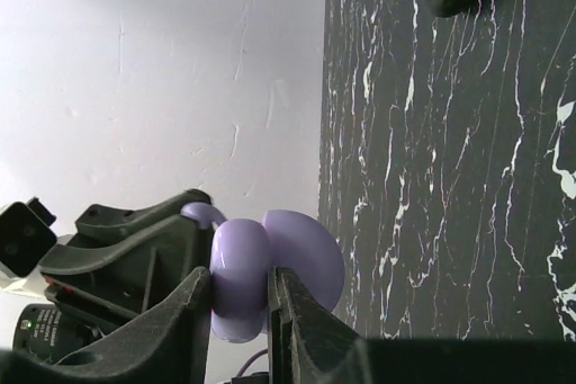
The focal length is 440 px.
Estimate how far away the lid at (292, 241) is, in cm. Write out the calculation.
Real span ~ 4.0 cm
Edges: (265, 218), (343, 283)
Apparent span = sqrt((343 - 265)**2 + (283 - 218)**2) = 102 px
Distance from the camera = focal length * real span / apparent span = 440 * 4.0 / 102 = 17.3 cm
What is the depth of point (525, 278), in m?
0.21
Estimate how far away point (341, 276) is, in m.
0.17
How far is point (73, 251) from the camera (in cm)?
28.0
